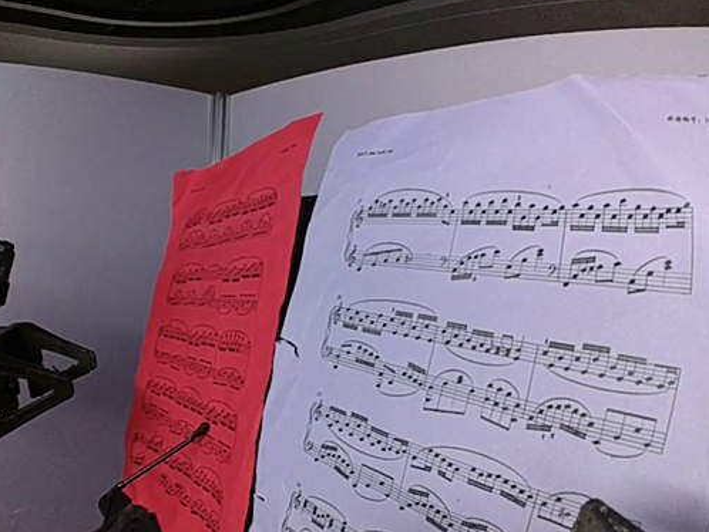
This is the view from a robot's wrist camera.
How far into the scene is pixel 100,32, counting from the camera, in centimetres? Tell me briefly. Somewhere near 252.9 centimeters.
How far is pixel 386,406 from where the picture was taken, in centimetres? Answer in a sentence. It's about 19.0 centimeters away.
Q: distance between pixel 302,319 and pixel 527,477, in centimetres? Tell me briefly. 13.5 centimeters
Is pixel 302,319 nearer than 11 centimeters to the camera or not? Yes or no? no
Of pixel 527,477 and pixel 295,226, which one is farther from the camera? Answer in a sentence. That would be pixel 295,226.
